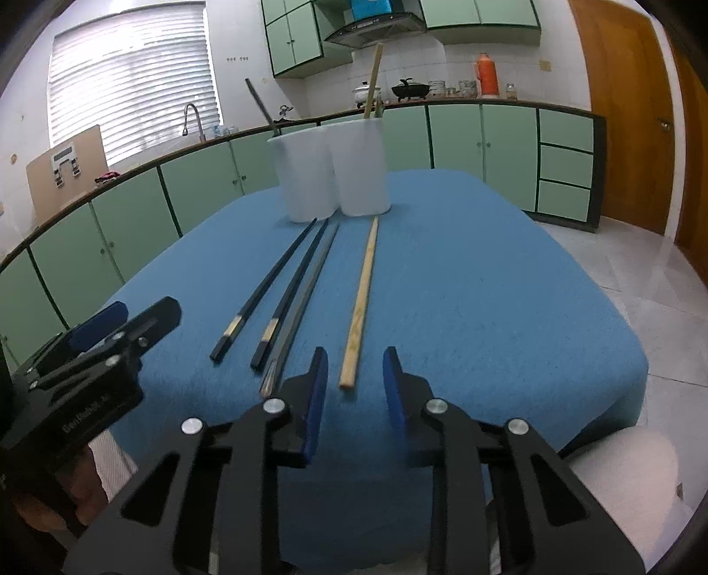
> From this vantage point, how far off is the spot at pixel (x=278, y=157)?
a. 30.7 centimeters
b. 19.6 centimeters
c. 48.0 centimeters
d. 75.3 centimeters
a
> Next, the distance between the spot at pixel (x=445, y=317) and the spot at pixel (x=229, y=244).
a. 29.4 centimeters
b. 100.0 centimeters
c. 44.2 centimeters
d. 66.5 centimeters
a
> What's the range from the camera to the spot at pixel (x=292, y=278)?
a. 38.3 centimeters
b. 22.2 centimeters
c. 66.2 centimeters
b
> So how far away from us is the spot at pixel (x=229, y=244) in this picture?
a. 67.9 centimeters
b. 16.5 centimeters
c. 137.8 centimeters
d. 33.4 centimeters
d
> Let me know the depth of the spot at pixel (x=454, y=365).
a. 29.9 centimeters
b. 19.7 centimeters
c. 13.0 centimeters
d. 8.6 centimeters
c
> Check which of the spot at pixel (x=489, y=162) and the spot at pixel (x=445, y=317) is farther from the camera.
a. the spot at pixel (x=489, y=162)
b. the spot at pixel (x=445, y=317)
a
